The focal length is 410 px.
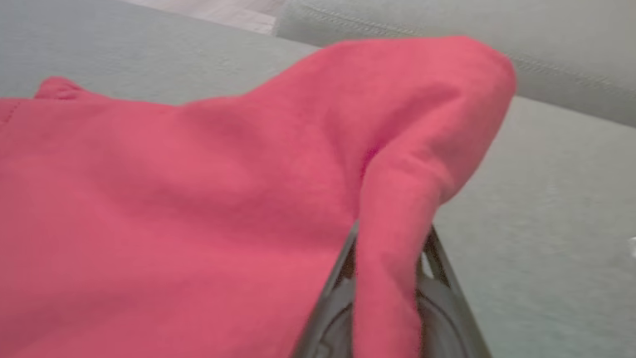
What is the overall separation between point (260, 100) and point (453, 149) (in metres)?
0.067

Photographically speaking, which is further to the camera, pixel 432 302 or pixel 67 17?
pixel 67 17

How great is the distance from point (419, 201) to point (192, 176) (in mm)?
78

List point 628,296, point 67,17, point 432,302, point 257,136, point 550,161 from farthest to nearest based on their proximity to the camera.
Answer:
point 67,17 → point 550,161 → point 628,296 → point 257,136 → point 432,302

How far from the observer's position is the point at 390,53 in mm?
115

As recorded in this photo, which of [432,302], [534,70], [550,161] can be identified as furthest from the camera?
[534,70]

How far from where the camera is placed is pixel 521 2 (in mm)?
480

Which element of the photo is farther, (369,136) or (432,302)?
(369,136)

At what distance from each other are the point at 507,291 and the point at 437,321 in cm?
12.3

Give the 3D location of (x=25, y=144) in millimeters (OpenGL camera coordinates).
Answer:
(-108, 12, -170)

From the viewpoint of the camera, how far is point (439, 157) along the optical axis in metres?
0.091

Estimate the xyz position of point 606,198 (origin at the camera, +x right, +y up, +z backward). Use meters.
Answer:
(0.171, -0.011, -0.218)

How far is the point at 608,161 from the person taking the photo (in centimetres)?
25.1

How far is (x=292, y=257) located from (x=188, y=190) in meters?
0.039

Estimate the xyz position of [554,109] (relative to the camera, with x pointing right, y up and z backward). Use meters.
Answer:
(0.189, 0.057, -0.306)

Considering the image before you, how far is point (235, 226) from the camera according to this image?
0.398ft

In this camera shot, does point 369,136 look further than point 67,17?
No

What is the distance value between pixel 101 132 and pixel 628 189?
0.278 metres

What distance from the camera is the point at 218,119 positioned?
139mm

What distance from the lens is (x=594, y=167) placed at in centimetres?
24.2

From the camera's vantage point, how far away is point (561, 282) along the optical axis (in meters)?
0.173

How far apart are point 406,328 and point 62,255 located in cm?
10.2

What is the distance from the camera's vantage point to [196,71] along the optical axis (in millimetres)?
298
